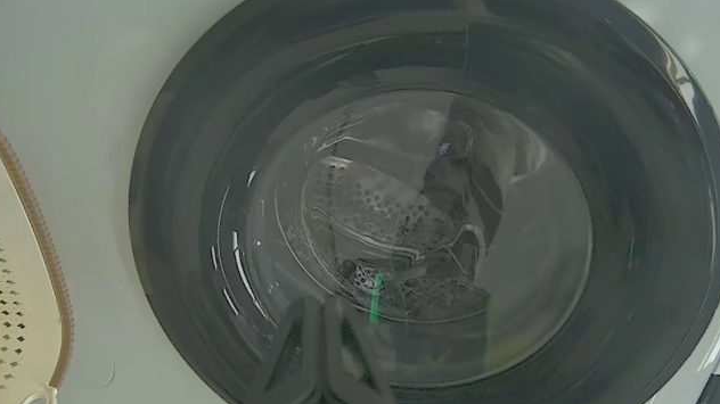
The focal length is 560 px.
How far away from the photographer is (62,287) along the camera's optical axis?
0.497 meters

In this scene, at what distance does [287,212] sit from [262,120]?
0.362 feet

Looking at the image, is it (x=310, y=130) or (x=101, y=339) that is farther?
(x=101, y=339)

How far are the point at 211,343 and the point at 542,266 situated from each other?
0.312 meters

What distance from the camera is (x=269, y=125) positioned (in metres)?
0.451

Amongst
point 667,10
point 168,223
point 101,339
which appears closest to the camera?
point 667,10

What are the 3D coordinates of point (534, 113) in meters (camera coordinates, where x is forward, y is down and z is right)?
(0.434, -0.066, 0.130)

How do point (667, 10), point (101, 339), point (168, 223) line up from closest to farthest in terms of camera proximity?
point (667, 10), point (168, 223), point (101, 339)

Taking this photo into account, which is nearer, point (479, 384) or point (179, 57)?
point (179, 57)

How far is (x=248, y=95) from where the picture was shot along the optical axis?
0.421m

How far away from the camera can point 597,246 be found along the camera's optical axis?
46.8 cm

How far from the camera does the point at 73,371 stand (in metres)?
0.615

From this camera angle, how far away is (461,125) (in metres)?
0.463

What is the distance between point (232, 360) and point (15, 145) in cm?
28.2

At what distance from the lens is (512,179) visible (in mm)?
481

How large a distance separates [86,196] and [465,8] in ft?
1.195

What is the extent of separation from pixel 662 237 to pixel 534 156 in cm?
11.1

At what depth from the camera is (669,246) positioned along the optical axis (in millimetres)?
435

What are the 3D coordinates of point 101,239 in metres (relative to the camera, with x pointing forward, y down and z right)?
(0.520, 0.037, -0.249)

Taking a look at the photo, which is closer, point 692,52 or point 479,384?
point 692,52

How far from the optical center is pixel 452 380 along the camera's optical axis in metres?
0.539

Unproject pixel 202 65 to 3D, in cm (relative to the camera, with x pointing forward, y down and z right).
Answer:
(40.4, -9.9, -11.5)

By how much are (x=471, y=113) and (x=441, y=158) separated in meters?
0.053
